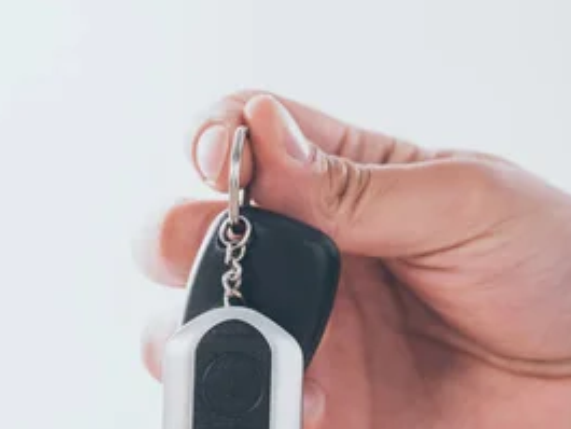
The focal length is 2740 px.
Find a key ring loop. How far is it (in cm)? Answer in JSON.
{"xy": [235, 175], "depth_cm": 65.8}
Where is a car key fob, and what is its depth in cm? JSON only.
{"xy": [242, 386], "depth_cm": 61.5}
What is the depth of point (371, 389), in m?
0.807
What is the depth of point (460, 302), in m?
0.764
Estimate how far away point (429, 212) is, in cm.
71.2
